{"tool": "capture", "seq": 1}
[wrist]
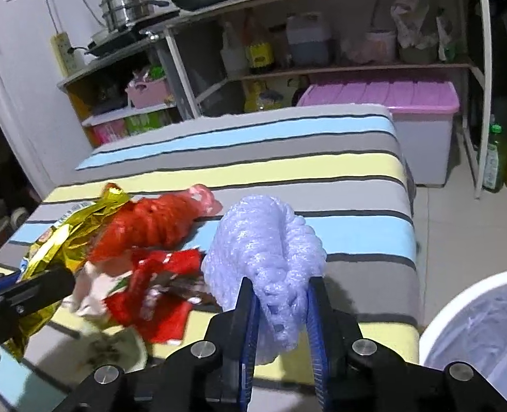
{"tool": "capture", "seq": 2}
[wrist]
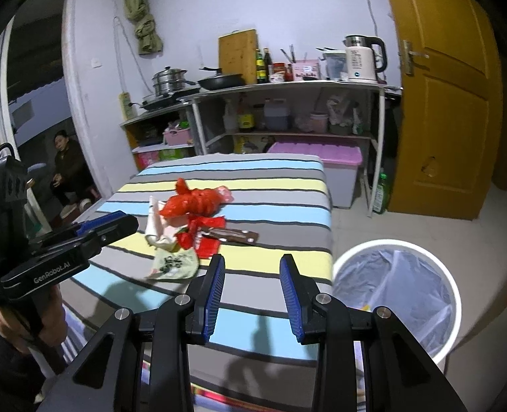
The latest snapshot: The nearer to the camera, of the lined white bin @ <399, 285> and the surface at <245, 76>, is the lined white bin @ <399, 285>.
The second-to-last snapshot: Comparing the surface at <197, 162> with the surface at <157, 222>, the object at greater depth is the surface at <197, 162>.
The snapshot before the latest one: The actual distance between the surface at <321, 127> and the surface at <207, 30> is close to 105.1 centimeters.
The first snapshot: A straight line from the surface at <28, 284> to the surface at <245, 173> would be 26.9 centimeters long.
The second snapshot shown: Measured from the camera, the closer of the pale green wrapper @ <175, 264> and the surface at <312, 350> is the surface at <312, 350>.
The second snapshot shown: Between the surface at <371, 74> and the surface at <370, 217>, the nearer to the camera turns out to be the surface at <371, 74>.
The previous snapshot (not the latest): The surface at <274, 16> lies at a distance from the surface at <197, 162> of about 99.6 centimeters.
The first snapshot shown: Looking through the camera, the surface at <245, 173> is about 36.6 centimeters away.
